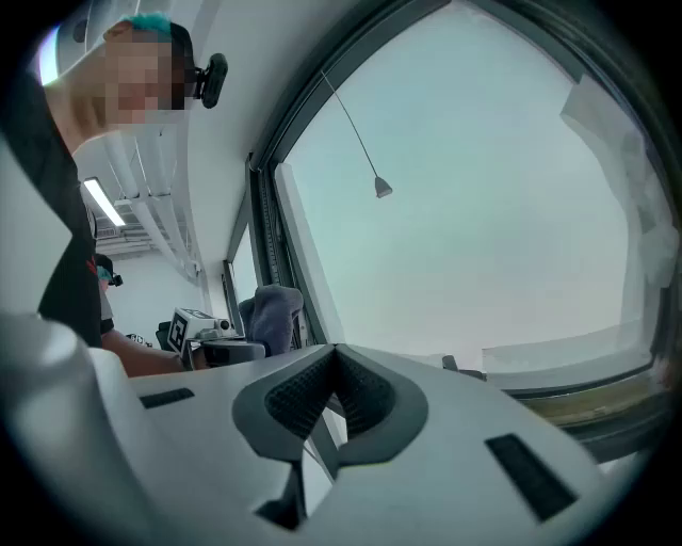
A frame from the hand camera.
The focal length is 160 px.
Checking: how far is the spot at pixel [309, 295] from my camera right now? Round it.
Around 52 centimetres
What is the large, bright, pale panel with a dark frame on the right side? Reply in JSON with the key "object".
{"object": "window"}
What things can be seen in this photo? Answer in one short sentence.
There is a gripper with dark jaws, a large window, a hanging cord, a bunched grey cloth, ceiling lights and pipes, and people wearing caps.
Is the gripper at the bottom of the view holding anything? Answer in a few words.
No, nothing visible
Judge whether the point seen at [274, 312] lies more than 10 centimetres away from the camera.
Yep
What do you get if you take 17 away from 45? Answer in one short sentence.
Taking 17 away from 45 leaves 28.
